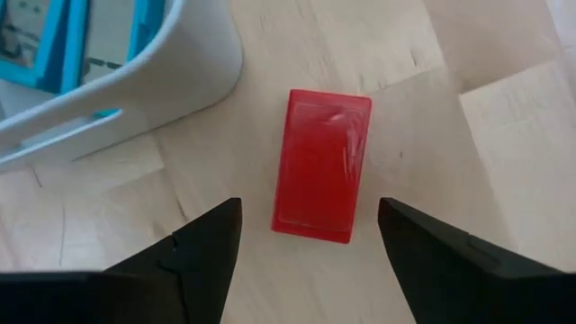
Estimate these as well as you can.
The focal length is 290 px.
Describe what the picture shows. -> Two dark gripper fingers are on either side of a red rectangular block on a light wooden surface, with part of a white container with blue pieces at the upper left.
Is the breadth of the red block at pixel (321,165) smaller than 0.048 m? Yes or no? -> yes
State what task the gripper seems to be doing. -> It seems to be lining up its fingers to pick up a red block.
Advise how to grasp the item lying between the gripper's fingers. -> Line the fingers up with its two long sides and close them gently so it doesn't twist or slip.
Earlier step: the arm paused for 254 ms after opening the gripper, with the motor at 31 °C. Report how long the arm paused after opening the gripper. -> The arm paused for 254 ms.
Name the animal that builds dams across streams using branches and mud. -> The beaver
